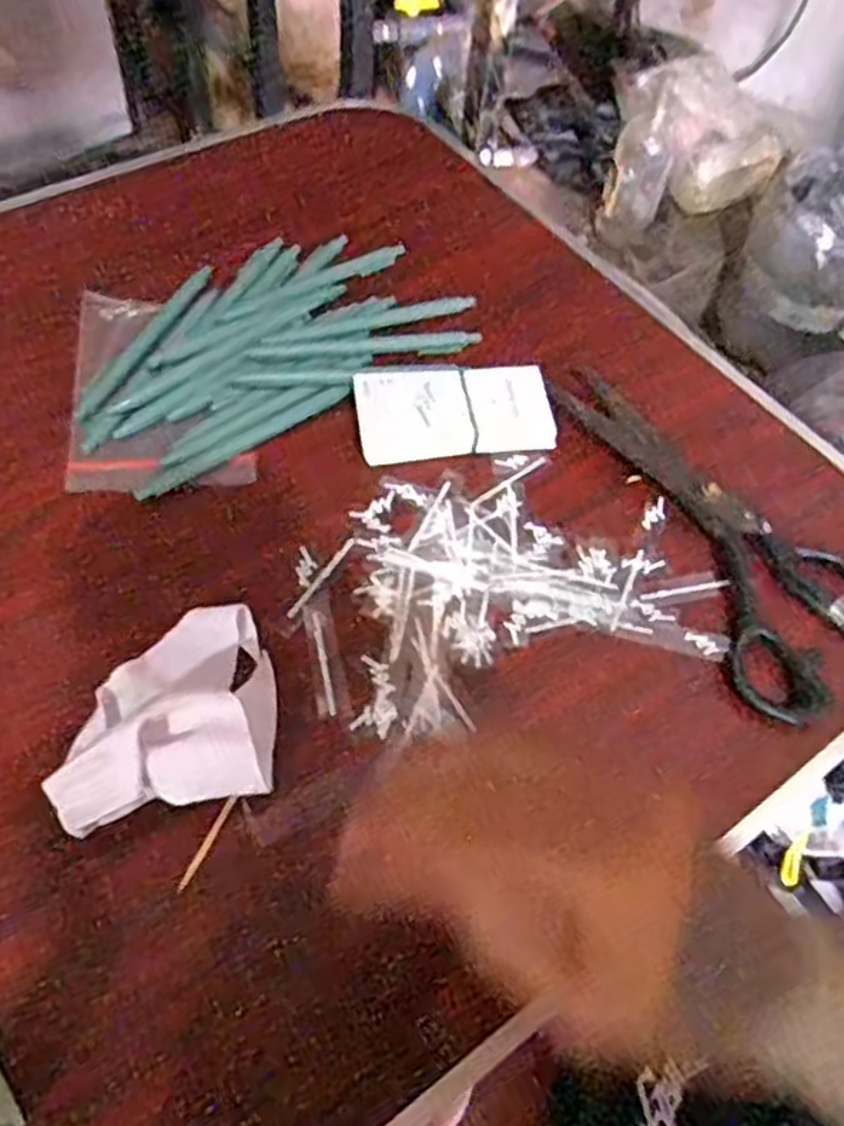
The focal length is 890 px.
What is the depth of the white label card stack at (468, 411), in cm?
51.9
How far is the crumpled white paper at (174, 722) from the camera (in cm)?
39.9
